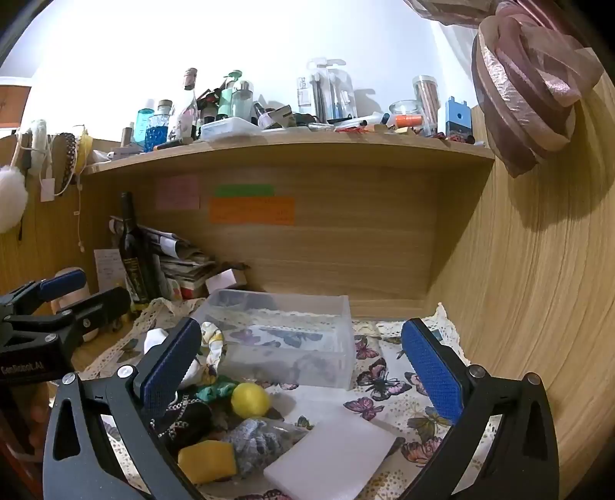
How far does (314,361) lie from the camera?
29.1 centimetres

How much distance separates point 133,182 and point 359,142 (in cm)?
61.2

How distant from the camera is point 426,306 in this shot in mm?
496

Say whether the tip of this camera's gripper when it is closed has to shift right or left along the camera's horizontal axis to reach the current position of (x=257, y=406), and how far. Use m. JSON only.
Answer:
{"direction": "left", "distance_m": 0.052}

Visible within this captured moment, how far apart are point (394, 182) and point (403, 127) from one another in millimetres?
193

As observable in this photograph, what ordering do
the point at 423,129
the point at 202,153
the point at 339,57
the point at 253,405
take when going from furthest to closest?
1. the point at 339,57
2. the point at 202,153
3. the point at 423,129
4. the point at 253,405

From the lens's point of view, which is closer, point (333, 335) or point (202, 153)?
point (202, 153)

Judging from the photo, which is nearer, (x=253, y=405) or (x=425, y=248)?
(x=253, y=405)

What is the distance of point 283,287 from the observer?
0.56 m

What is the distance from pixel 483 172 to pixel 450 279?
0.21m

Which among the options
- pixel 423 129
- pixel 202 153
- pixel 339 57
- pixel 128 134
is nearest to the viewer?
pixel 423 129

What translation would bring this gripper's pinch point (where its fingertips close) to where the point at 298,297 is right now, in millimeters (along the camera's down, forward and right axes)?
(44, 318, -6)

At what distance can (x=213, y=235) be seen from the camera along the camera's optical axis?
551 millimetres

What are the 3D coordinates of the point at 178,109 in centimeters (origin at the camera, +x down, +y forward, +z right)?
(-25.7, 31.6, -21.4)

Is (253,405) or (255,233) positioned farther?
(255,233)

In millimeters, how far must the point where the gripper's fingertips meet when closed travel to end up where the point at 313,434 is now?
158

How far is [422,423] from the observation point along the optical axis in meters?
0.21

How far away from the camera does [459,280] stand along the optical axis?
34.8 centimetres

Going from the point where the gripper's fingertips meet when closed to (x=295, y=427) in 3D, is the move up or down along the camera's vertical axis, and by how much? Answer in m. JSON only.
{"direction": "down", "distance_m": 0.153}

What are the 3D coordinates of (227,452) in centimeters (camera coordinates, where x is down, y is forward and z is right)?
(18.0, 15.3, -6.7)

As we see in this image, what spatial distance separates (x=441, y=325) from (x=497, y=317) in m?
0.17

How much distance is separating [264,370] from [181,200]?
0.46 m

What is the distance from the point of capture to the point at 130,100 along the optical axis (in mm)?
505

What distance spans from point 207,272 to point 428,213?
50.9 centimetres

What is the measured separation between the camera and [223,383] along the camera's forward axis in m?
0.25

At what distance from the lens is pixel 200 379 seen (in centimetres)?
24.5

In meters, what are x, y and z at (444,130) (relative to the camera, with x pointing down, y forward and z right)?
(-0.202, 0.293, 0.232)
